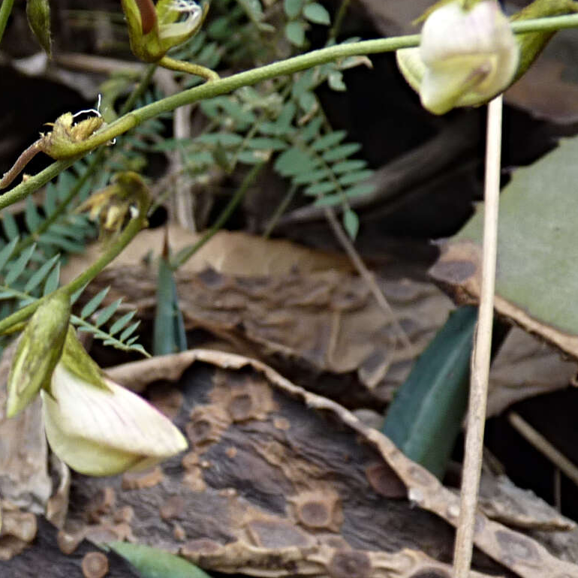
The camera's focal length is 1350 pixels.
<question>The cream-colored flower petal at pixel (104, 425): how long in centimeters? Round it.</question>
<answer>Lengthwise, the cream-colored flower petal at pixel (104, 425) comes in at around 2 cm.</answer>
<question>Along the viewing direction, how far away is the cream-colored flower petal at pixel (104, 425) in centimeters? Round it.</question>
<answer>The cream-colored flower petal at pixel (104, 425) lies at roughly 17 cm from the camera.</answer>
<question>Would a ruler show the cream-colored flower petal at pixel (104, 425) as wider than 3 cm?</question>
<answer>No</answer>
